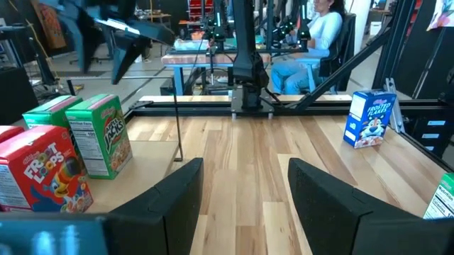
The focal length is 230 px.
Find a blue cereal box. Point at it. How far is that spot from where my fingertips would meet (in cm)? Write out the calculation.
Where the fingertips would meet: at (249, 169), depth: about 11.0 cm
Blue cereal box: at (372, 102), depth: about 47.4 cm
Forward = object depth - fingertip depth = 47.4 - 11.0 = 36.4 cm
Right of the fingertips: about 28.9 cm
Down from the fingertips: about -7.5 cm
Straight-line distance = sqrt(forward^2 + right^2 + down^2) = sqrt(36.4^2 + 28.9^2 + (-7.5)^2) = 47.1 cm
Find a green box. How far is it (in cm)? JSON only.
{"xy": [95, 116], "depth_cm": 32.9}
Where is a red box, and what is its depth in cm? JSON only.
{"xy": [43, 180], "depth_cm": 25.0}
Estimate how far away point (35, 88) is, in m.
3.464
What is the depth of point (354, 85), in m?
3.121
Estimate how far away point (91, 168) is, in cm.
36.5
